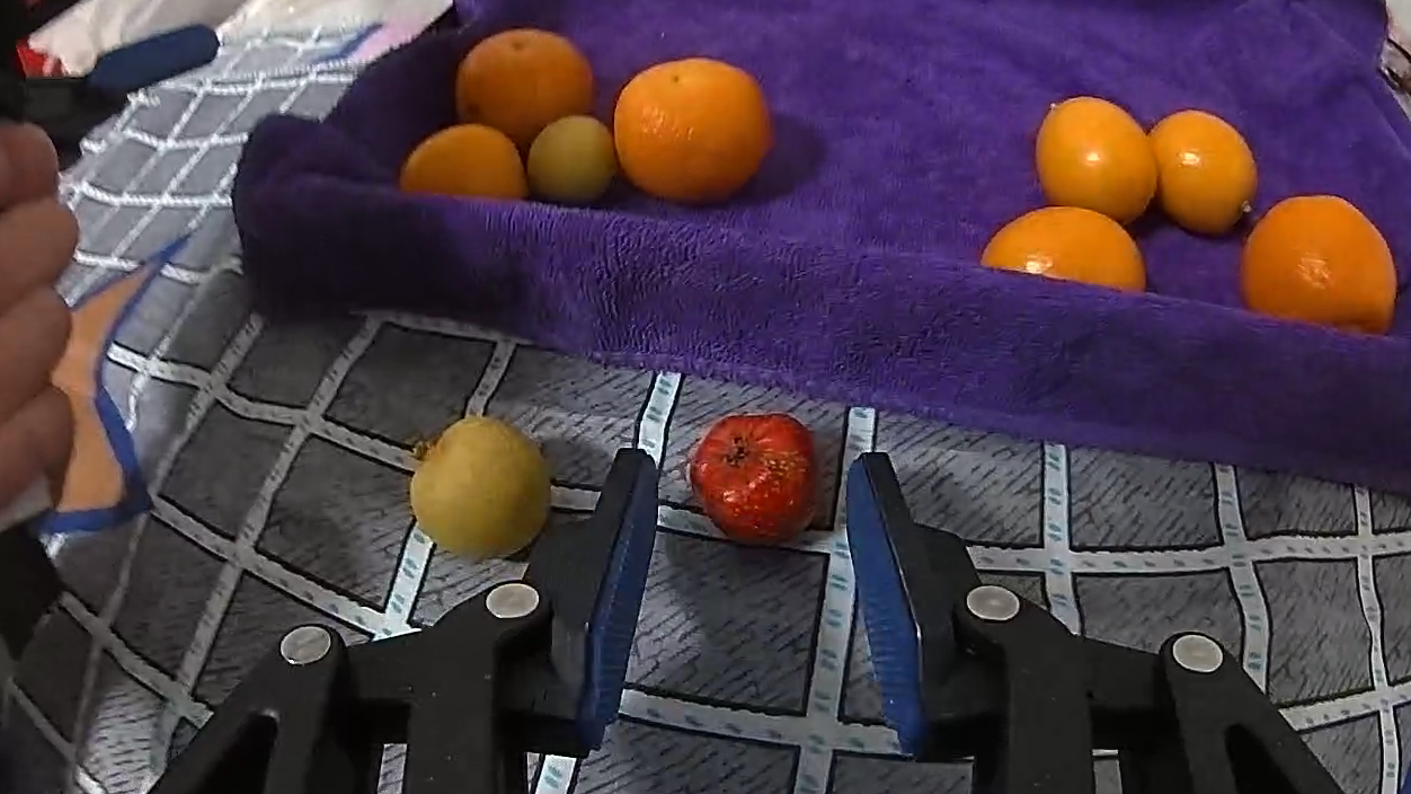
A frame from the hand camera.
Q: Which way, left or right, should the view swing so the shot moves off the small red fruit at column 752, row 477 and onto the yellow fruit at column 480, row 486?
A: left
Q: Should a person facing the camera turn left to look at the yellow fruit at column 480, row 486?
A: no
Q: Suppose the image were accidentally flipped left-to-right. On which side of centre would the purple towel at column 963, row 340 then be, left or right?
A: left
